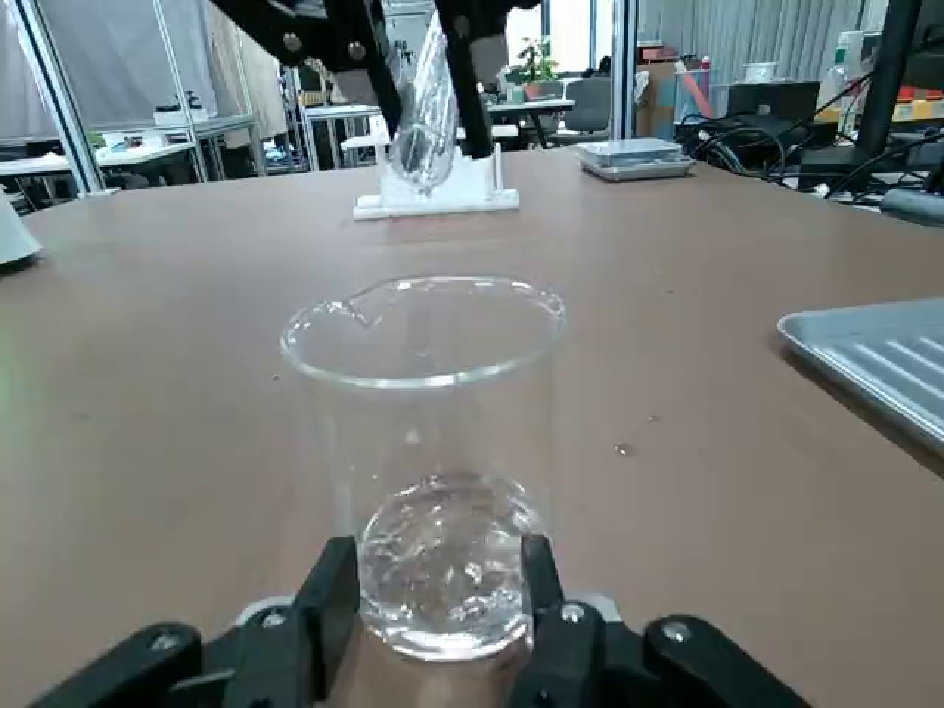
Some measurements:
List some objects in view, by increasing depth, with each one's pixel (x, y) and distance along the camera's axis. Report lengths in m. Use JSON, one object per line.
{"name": "gray metal tray", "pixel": [891, 356], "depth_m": 0.313}
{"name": "white plastic stand", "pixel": [16, 244], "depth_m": 0.639}
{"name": "white plastic stand", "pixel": [472, 185], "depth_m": 0.754}
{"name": "silver digital scale", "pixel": [645, 158], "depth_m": 0.882}

